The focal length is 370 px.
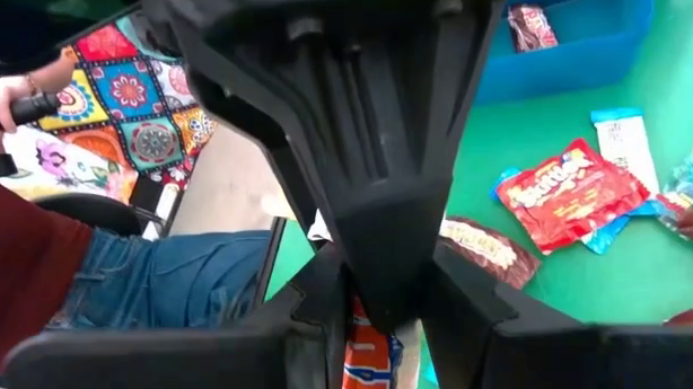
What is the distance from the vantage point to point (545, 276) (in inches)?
11.21

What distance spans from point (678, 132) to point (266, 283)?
16.06 inches

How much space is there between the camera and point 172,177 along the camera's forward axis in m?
2.204

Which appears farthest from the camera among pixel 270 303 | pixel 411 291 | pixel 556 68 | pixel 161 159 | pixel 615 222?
pixel 161 159

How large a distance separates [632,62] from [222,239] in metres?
0.492

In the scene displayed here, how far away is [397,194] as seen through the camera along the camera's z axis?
2.97 inches

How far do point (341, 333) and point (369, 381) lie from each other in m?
0.017

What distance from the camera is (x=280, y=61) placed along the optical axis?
68 millimetres

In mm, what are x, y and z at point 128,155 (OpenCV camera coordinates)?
(-1247, -225, 2061)

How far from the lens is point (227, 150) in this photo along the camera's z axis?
7.024ft

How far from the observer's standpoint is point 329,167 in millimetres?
74

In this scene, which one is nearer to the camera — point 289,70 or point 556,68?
point 289,70

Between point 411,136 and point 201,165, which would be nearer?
point 411,136

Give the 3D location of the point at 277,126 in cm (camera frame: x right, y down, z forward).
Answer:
(-2.2, -2.2, 11.8)

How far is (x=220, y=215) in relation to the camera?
1.905 meters

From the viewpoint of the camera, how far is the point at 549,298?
10.92 inches

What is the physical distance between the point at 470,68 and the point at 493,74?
28.7cm
